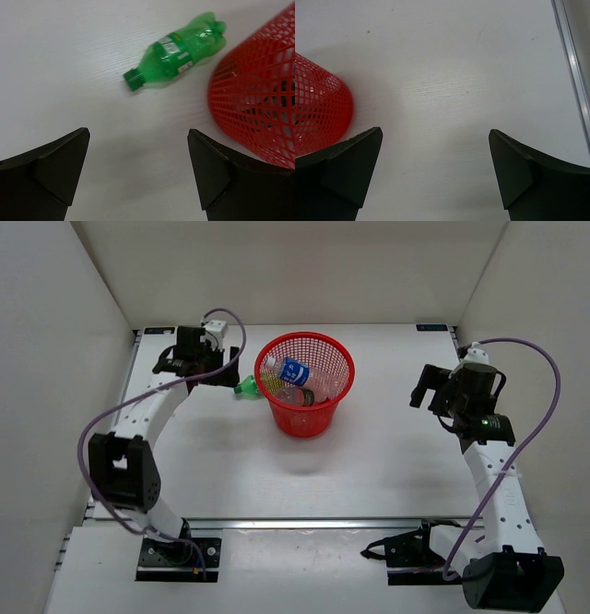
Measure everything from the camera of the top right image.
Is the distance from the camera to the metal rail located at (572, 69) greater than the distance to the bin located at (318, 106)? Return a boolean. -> true
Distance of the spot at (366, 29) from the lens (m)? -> 0.416 m
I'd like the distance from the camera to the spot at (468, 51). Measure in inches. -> 14.6 in
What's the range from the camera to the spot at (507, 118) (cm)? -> 34.5 cm
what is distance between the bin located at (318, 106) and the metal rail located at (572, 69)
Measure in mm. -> 460 mm
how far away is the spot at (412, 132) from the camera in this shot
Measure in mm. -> 374 mm
